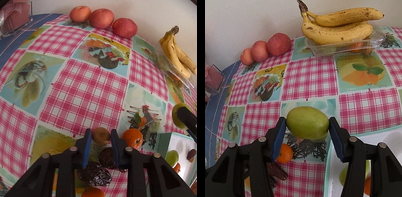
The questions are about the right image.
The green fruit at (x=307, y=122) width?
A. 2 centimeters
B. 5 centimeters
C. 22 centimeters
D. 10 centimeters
B
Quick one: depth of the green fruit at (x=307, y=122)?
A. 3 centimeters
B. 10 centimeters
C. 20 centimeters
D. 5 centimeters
B
